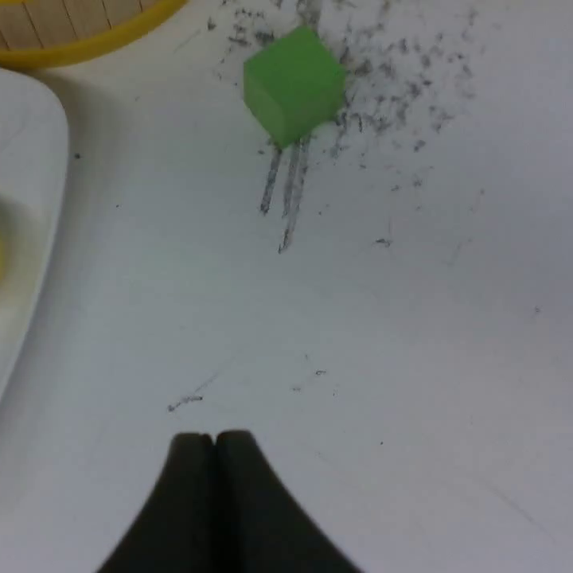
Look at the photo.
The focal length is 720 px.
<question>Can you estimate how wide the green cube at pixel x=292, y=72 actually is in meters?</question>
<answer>0.046</answer>
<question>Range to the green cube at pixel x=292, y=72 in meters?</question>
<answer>0.330</answer>
